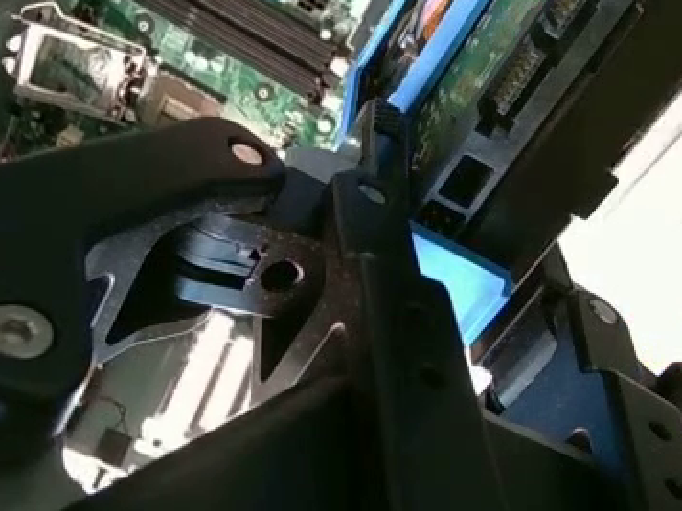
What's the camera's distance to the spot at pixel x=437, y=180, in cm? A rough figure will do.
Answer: 13cm.
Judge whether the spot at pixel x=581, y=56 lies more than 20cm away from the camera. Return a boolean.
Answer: False
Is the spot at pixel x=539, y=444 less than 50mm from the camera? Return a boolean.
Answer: False
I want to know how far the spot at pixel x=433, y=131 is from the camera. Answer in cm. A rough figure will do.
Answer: 14cm.
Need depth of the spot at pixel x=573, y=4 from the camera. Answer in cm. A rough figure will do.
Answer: 11cm.
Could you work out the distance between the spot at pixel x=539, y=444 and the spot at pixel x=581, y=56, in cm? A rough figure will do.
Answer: 6cm.
